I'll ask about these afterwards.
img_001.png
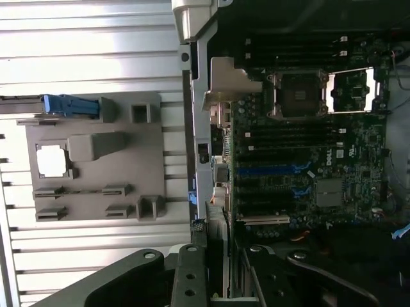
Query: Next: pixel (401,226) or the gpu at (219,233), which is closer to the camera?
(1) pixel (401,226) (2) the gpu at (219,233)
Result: 2
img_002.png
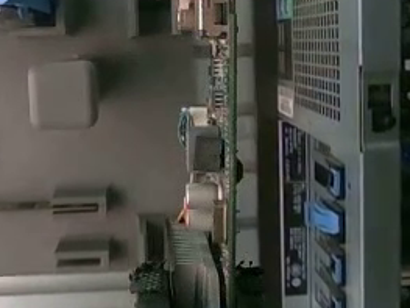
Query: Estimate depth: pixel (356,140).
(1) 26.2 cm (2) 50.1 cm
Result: 1
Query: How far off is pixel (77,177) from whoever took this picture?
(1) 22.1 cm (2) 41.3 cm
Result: 2
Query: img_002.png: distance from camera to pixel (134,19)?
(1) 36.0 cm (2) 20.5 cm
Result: 1
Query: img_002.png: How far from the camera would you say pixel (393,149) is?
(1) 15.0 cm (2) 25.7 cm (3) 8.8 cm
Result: 2
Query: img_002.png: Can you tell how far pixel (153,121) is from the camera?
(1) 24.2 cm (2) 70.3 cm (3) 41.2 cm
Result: 3
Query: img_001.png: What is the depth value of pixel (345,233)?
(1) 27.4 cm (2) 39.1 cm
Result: 2
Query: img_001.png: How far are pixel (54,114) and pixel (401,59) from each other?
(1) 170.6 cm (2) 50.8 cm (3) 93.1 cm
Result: 2
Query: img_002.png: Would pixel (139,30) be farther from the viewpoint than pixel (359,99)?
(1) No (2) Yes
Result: 2
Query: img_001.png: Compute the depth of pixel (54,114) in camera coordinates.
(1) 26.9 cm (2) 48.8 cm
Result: 1
